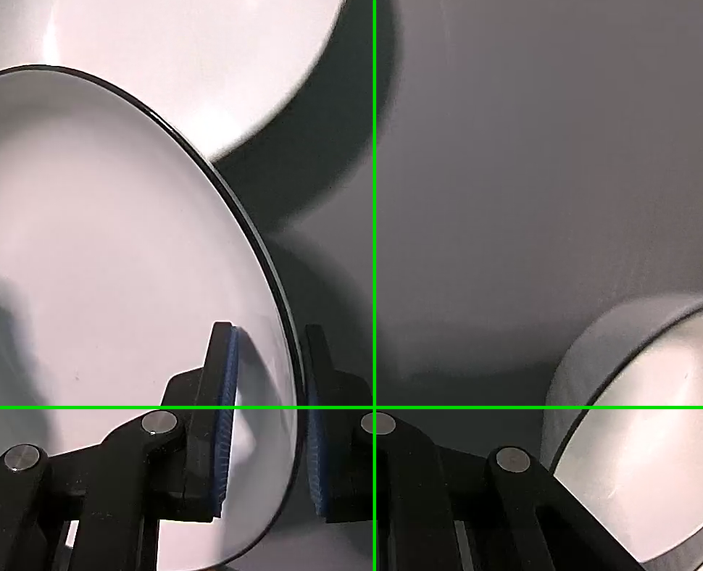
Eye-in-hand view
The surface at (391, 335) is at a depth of 17 cm.
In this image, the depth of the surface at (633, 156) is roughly 14 cm.
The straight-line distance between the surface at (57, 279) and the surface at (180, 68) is 9 cm.
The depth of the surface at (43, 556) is 5 cm.
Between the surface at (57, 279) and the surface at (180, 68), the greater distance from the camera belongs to the surface at (180, 68).
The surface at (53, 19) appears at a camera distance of 14 cm.
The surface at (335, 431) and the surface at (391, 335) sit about 9 cm from each other.
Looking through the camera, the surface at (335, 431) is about 8 cm away.
